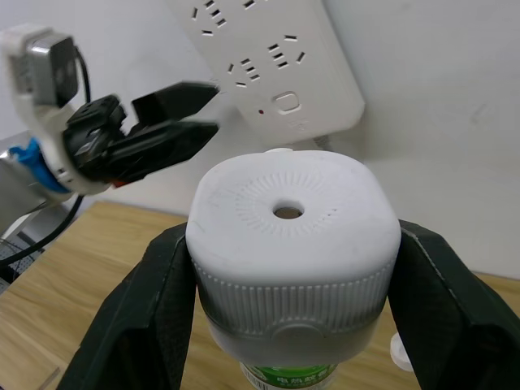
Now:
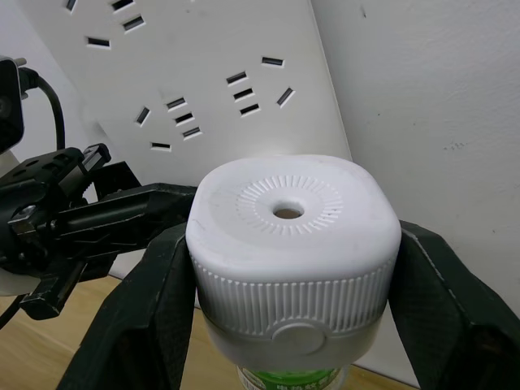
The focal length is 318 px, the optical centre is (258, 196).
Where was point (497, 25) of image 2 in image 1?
out of view
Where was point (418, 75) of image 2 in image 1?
out of view
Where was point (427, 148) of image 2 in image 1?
[403, 23]
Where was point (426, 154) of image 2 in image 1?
[403, 29]
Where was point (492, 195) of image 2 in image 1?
[460, 58]
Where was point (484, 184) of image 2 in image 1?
[452, 49]
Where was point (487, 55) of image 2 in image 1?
out of view
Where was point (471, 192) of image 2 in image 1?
[444, 59]
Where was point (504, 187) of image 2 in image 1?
[468, 48]
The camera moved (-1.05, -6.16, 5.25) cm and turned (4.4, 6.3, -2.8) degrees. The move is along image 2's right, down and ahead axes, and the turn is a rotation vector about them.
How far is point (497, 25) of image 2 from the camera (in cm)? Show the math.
Same point in image 1: out of view, so can't triangulate
Depth ≈ 10.7 cm
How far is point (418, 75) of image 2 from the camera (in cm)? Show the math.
Same point in image 1: out of view, so can't triangulate
Depth ≈ 12.8 cm
